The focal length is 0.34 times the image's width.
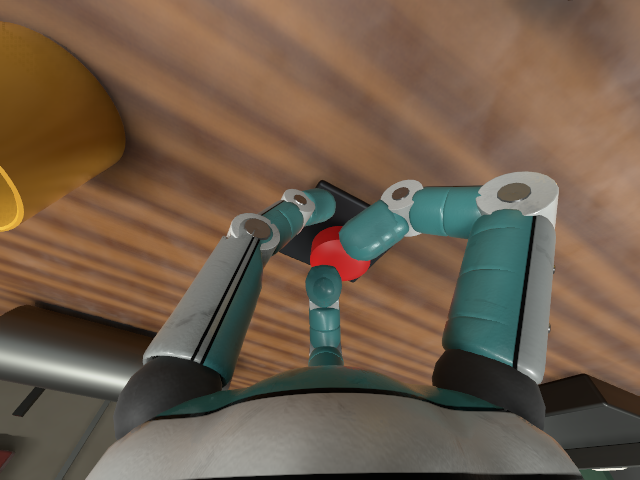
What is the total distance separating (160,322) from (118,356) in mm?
69

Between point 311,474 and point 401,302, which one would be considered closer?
point 311,474

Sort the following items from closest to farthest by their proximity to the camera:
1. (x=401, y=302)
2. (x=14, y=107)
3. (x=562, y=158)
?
(x=14, y=107) → (x=562, y=158) → (x=401, y=302)

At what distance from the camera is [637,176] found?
0.187 m

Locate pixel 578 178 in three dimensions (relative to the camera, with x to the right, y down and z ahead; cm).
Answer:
(20.7, -4.9, 19.1)

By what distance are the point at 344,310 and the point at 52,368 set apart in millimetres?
423

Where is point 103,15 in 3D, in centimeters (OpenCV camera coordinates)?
(-13.2, -13.7, 14.5)

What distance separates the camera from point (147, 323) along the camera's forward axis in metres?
0.407

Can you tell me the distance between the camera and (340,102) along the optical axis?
0.167 meters

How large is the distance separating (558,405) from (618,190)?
445mm

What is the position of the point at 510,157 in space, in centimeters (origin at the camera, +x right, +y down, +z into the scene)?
(14.7, -6.4, 18.4)

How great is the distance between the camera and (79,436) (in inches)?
92.58

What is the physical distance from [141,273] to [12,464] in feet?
11.749

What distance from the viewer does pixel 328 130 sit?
18.0 cm

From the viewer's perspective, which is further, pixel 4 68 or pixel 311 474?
pixel 4 68

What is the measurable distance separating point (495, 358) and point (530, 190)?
0.147 ft

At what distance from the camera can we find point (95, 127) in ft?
0.531

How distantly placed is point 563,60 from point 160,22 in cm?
24.6

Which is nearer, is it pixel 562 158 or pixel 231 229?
pixel 231 229

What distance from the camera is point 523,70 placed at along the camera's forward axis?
0.149m

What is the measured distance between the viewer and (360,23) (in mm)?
139

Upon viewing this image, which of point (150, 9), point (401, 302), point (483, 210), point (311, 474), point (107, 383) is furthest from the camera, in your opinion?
point (107, 383)

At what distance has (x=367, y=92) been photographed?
0.532 ft
